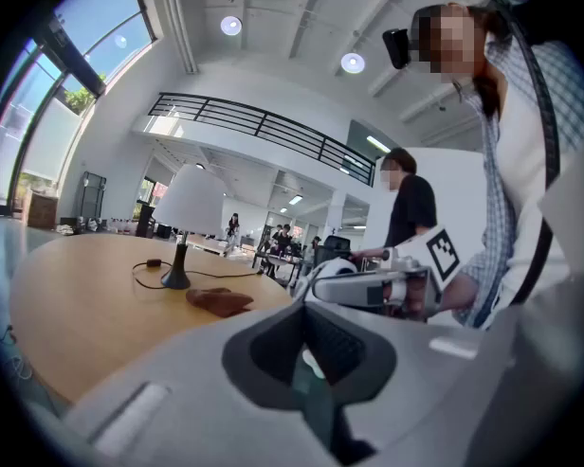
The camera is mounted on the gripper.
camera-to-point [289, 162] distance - 263 cm
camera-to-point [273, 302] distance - 47 cm
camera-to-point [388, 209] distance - 233 cm
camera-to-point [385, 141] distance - 324 cm
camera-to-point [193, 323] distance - 25 cm
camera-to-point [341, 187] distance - 287 cm
